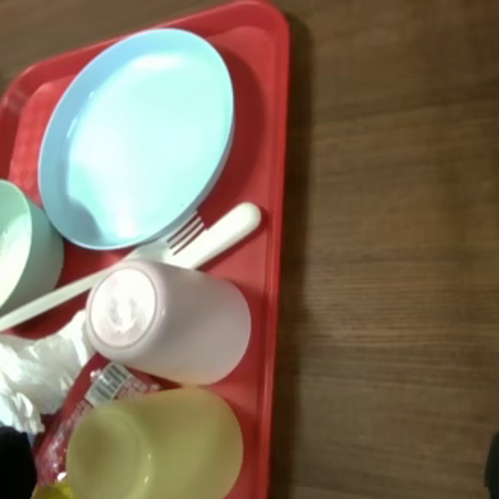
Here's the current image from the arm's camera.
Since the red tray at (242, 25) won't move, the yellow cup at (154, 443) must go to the right in the image to meet it.
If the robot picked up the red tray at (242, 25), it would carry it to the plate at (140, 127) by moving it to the left in the frame.
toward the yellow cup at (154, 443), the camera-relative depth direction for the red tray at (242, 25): closer
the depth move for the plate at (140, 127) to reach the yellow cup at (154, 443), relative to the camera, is closer
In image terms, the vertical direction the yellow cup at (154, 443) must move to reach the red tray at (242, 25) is up.
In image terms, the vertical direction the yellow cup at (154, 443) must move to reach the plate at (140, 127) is up.
